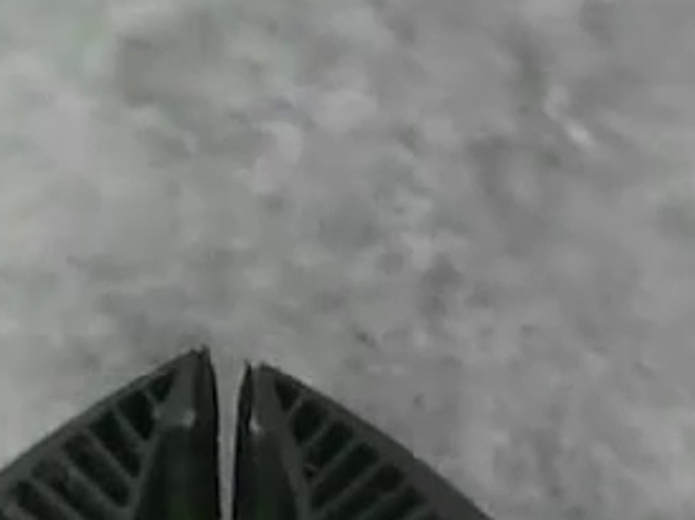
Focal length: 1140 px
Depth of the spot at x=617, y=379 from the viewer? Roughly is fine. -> 0.14 m
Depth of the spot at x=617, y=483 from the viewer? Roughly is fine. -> 0.14 m
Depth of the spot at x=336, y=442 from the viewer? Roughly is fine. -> 0.12 m
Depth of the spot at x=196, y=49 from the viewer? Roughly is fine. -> 0.14 m
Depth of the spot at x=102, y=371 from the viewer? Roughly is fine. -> 0.13 m
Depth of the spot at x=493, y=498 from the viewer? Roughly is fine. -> 0.14 m
